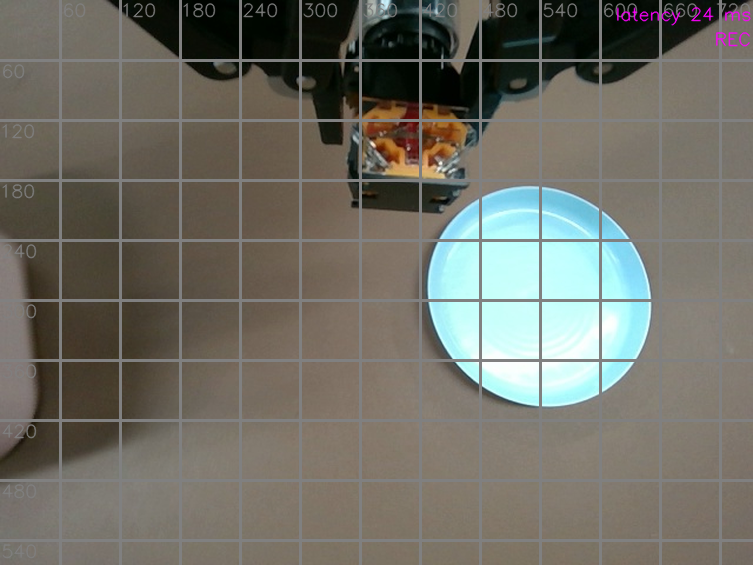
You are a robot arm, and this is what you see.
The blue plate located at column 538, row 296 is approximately 18.5 cm in width.
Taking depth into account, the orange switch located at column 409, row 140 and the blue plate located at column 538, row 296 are 29.7 cm apart.
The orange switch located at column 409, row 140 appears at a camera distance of 12.5 cm.
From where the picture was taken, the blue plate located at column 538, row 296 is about 38.6 cm away.
